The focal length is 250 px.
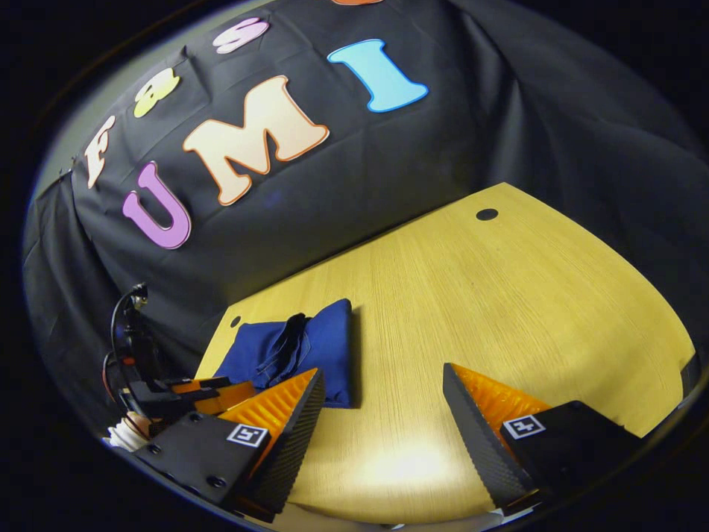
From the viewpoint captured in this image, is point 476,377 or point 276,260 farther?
point 276,260

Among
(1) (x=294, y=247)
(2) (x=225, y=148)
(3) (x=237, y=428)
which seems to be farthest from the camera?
(1) (x=294, y=247)

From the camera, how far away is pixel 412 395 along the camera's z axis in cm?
27.5

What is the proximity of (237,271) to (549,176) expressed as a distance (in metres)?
1.110

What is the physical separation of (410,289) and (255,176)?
0.510 m

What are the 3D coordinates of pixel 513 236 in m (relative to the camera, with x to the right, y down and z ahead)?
(0.306, -0.069, 0.384)

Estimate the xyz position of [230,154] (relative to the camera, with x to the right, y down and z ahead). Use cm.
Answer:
(-34.5, -33.8, 51.3)

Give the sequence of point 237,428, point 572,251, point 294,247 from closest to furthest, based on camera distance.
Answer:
point 237,428
point 572,251
point 294,247

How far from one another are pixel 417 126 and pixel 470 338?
0.552 m

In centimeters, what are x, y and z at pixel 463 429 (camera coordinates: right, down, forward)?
(5.3, 9.6, 8.4)

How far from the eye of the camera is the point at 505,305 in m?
0.296

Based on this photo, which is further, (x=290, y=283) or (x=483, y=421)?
(x=290, y=283)

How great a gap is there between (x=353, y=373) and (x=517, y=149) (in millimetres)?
771

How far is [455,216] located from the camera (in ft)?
1.774

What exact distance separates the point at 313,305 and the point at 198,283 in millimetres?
523

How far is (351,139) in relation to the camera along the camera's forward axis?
1.690ft

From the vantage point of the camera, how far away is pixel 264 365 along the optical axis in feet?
1.345

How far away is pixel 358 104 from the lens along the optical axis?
1.503 ft

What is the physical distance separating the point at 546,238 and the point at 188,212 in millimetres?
912

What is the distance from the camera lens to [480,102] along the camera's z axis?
0.428 meters

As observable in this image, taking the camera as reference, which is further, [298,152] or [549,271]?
[298,152]

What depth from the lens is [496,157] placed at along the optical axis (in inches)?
20.49

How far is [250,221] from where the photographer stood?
63.5cm
